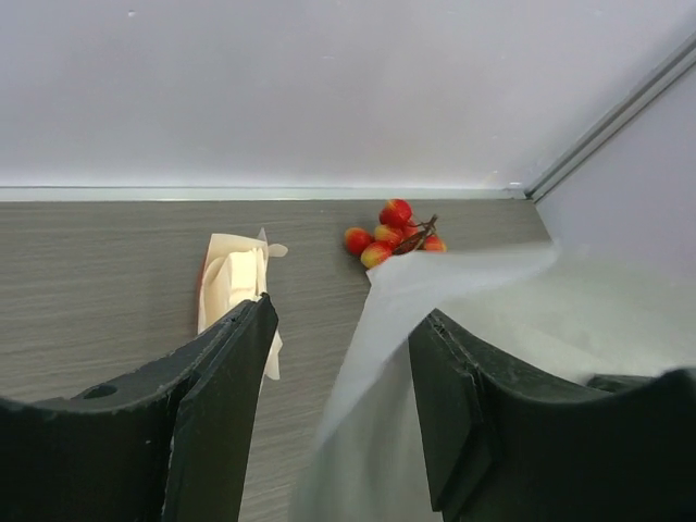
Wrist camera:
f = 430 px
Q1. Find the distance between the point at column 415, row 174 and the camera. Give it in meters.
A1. About 0.711 m.

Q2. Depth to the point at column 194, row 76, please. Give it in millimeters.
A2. About 451 mm.

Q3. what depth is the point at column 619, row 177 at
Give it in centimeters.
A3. About 70.8 cm.

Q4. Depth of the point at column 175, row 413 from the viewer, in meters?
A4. About 0.070 m.

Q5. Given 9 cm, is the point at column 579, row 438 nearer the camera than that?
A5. Yep.

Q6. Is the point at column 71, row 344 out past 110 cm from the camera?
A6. Nope.

